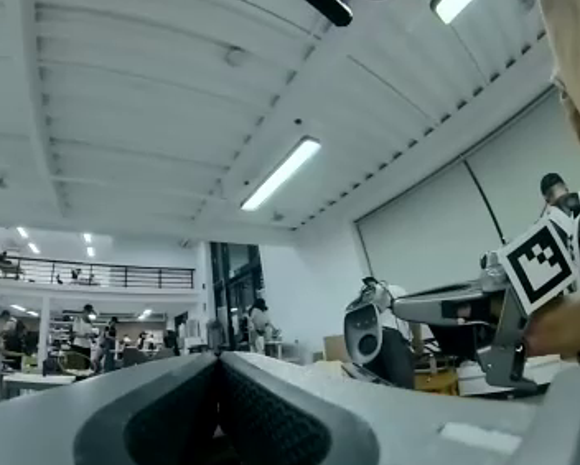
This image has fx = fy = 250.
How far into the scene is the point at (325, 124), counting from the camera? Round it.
The point at (325, 124) sits about 238 cm away.
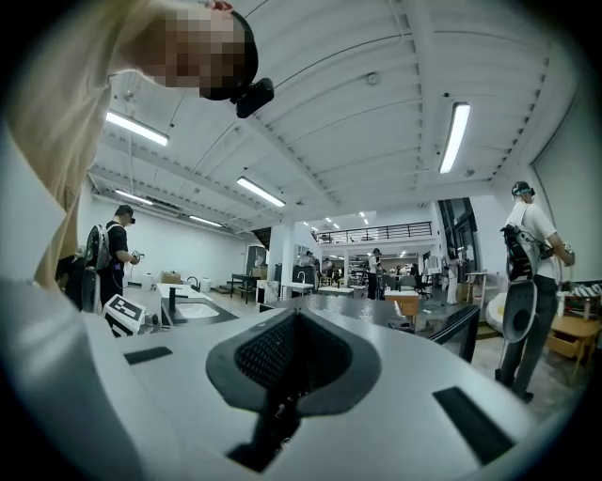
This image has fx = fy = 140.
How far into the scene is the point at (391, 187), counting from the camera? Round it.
The point at (391, 187) sits about 264 cm away.
